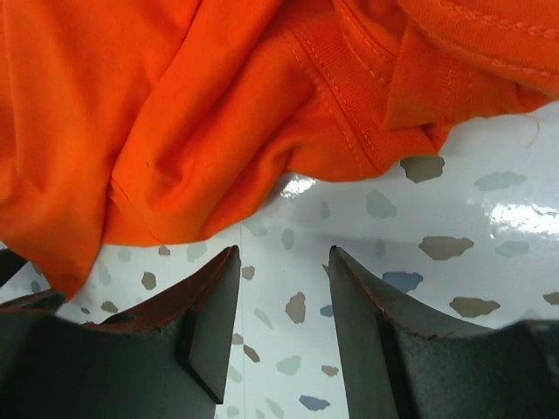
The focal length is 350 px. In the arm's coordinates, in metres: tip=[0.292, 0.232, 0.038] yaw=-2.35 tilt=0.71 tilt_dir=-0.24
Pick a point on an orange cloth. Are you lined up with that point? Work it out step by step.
Orange cloth: pixel (155, 117)
Spot straight below the gripper: (305, 236)
Offset right in the image ≈ -0.053 m
Offset up in the image ≈ 0.058 m
Image right, in the arm's axes = (cos(yaw), sin(yaw)) = (cos(-2.35), sin(-2.35)) = (-0.703, -0.711)
Image up, in the arm's axes = (-sin(yaw), cos(yaw)) = (0.711, -0.703)
Move = offset right × image right + offset up × image up = -0.053 × (-0.703, -0.711) + 0.058 × (0.711, -0.703) = (0.078, -0.003) m
Goal = tip + move = (0.292, 0.232) + (0.078, -0.003) = (0.370, 0.229) m
Distance to move = √(0.078² + (-0.003)²) = 0.078 m
Lined up (within 0.02 m)? 0.078 ≥ 0.02, so no
